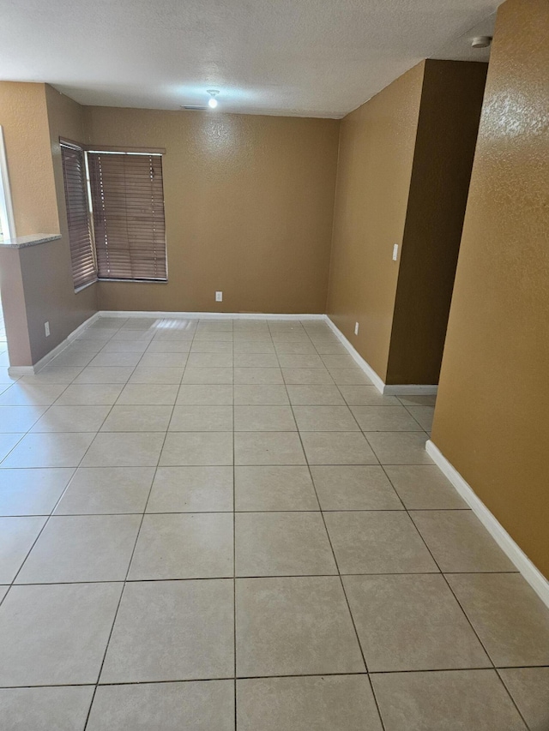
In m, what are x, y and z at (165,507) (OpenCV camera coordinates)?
(-0.52, 0.68, 2.26)

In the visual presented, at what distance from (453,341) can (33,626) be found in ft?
7.52

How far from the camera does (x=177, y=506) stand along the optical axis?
227 cm

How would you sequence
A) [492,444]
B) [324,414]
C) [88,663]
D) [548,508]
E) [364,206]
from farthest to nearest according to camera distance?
[364,206]
[324,414]
[492,444]
[548,508]
[88,663]

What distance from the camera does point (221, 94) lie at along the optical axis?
164 inches

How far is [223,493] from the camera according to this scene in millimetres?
2379

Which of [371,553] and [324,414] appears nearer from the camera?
[371,553]

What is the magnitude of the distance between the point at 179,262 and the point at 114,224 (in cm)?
84

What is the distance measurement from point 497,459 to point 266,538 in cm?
109

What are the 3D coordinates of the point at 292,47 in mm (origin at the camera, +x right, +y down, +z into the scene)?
(110, -1898, 2814)

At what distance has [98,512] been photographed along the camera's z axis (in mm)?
2211

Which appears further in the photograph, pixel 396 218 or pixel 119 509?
pixel 396 218

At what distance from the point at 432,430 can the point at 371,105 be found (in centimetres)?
289

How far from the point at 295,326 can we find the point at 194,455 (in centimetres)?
314

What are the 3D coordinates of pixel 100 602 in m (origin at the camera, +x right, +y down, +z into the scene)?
(-0.63, 0.87, 1.72)

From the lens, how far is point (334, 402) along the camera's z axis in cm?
351

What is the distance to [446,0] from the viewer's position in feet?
6.79

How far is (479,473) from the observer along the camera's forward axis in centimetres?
228

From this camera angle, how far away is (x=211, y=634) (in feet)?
5.28

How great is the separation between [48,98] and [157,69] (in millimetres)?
1224

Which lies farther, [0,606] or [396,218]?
[396,218]

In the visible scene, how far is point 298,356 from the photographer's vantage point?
4.52m

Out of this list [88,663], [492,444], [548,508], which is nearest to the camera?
[88,663]
